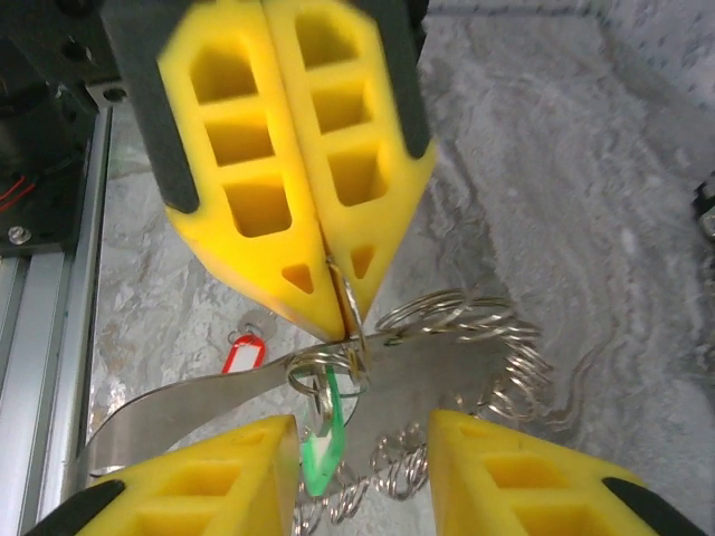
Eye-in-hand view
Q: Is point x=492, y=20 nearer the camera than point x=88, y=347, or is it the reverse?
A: point x=88, y=347
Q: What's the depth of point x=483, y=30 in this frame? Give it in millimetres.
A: approximately 622 mm
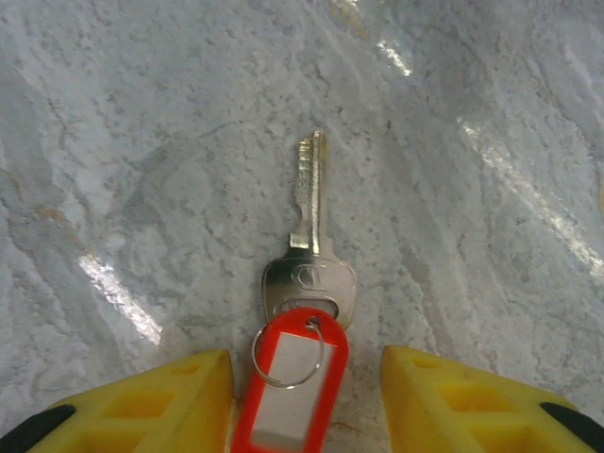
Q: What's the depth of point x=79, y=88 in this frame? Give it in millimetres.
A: approximately 95 mm
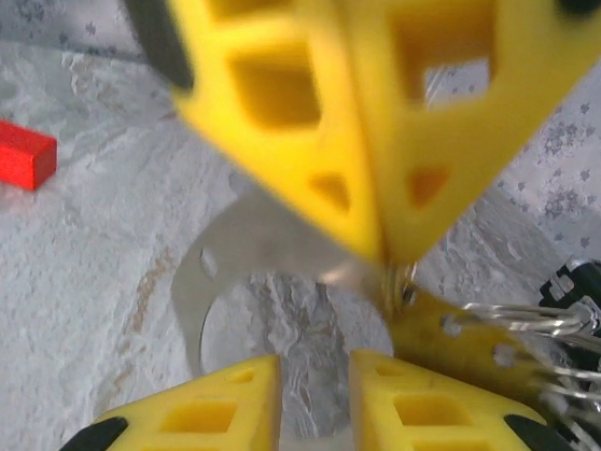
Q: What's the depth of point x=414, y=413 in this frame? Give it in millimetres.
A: approximately 73 mm
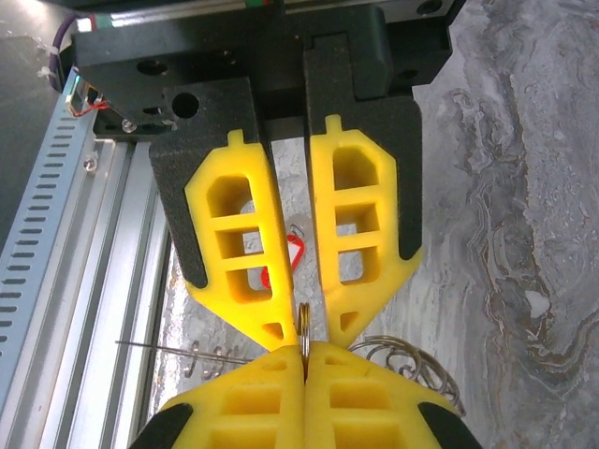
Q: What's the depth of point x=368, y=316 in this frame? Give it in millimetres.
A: approximately 98 mm
